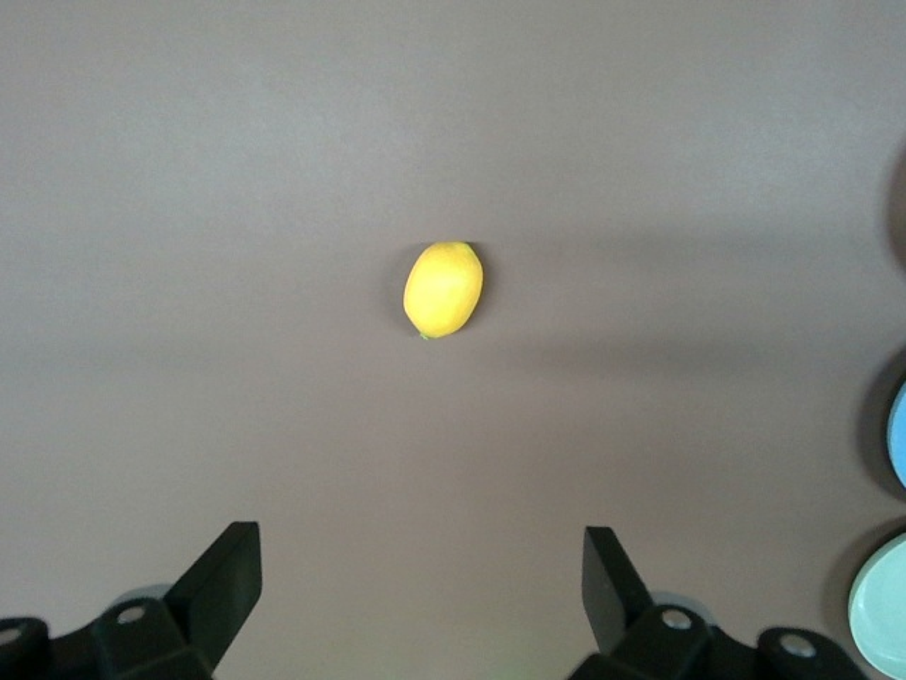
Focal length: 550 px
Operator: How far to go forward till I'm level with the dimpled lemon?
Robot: Looks like 29.2 cm.
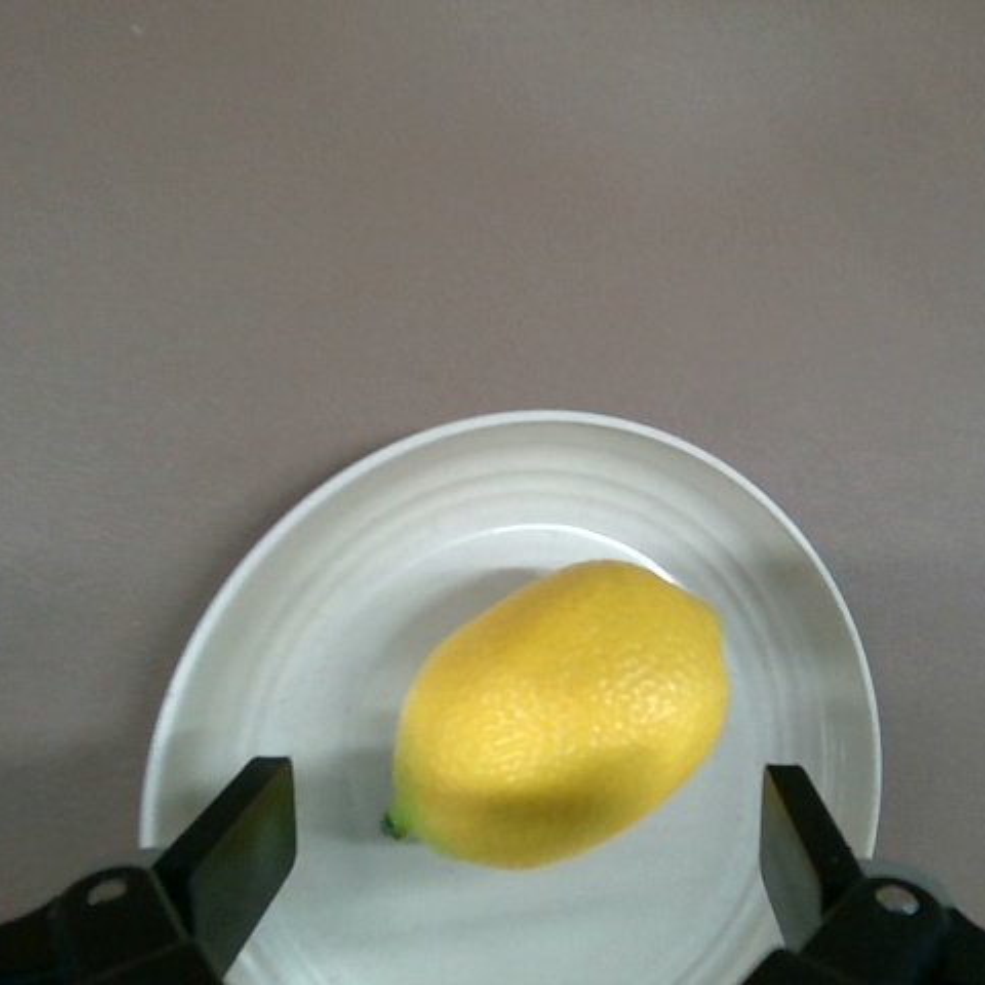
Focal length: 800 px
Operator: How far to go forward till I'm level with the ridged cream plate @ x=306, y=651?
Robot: Looks like 3.7 cm.
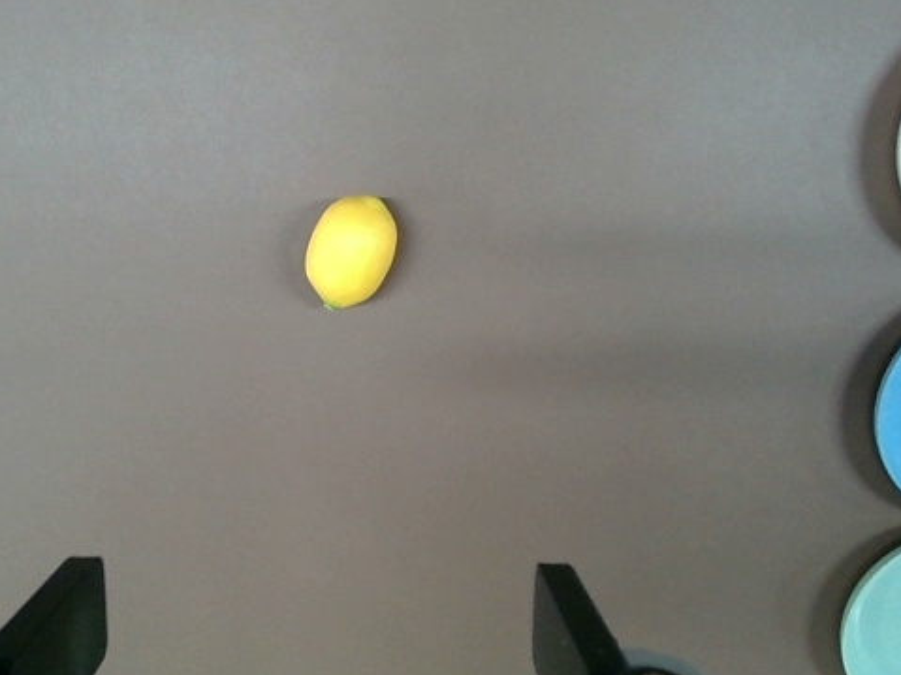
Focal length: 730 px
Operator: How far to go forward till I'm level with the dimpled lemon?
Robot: Looks like 36.2 cm.
